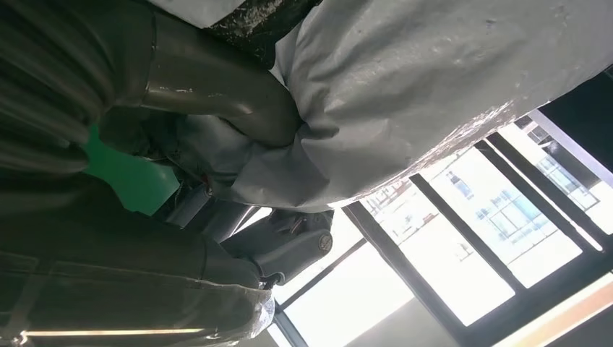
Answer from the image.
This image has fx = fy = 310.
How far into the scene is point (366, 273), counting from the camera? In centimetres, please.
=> 272.6
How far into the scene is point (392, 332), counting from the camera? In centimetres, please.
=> 257.1
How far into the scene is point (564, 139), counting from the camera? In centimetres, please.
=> 25.9
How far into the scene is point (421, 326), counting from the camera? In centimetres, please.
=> 250.3
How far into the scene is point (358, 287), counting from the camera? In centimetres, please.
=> 273.4
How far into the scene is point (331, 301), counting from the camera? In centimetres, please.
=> 280.1
